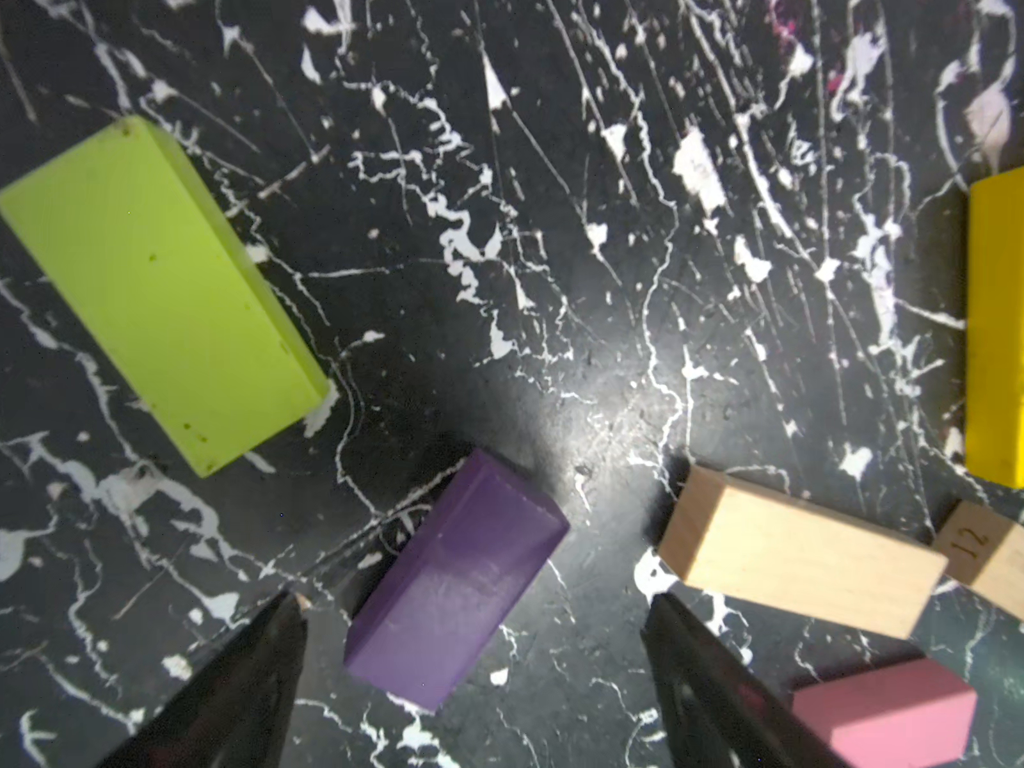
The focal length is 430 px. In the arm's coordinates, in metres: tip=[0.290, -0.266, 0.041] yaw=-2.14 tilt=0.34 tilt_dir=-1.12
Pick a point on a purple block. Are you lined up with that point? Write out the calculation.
Purple block: at (457, 578)
Where the gripper would land: (475, 582)
Offset right in the picture ≈ -0.005 m
Offset up in the picture ≈ 0.002 m
Picture right, in the arm's axes = (cos(yaw), sin(yaw)) = (cos(-2.14), sin(-2.14)) = (-0.539, -0.842)
Picture up, in the arm's axes = (-sin(yaw), cos(yaw)) = (0.842, -0.539)
Move = offset right * picture right + offset up * picture up = -0.005 * (-0.539, -0.842) + 0.002 * (0.842, -0.539) = (0.004, 0.003) m
Target = tip + move = (0.290, -0.266) + (0.004, 0.003) = (0.294, -0.263) m
Length of the move = sqrt(0.004^2 + 0.003^2) = 0.005 m
Lined up (within 0.02 m)? 0.005 < 0.02, so yes
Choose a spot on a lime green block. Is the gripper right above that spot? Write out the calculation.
Lime green block: at (160, 294)
Where the gripper would land: (475, 582)
Offset right in the picture ≈ -0.062 m
Offset up in the picture ≈ 0.067 m
Picture right, in the arm's axes = (cos(yaw), sin(yaw)) = (cos(-2.14), sin(-2.14)) = (-0.539, -0.842)
Picture up, in the arm's axes = (-sin(yaw), cos(yaw)) = (0.842, -0.539)
Move = offset right * picture right + offset up * picture up = -0.062 * (-0.539, -0.842) + 0.067 * (0.842, -0.539) = (0.090, 0.016) m
Target = tip + move = (0.290, -0.266) + (0.090, 0.016) = (0.380, -0.250) m
Length of the move = sqrt(0.090^2 + 0.016^2) = 0.091 m
Lined up (within 0.02 m)? 0.091 >= 0.02, so no
